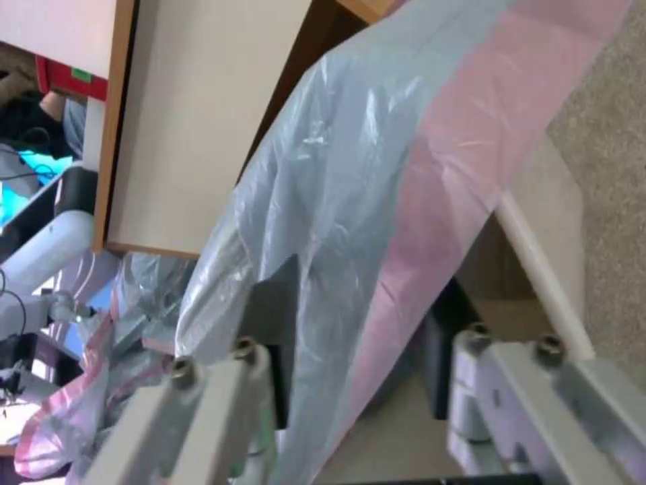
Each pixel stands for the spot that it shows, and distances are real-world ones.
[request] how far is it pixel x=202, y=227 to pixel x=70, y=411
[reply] 0.631 meters
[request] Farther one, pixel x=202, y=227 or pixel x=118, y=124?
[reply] pixel x=202, y=227
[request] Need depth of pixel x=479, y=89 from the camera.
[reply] 0.092 meters
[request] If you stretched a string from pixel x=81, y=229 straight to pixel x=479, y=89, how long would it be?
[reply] 1.550 meters
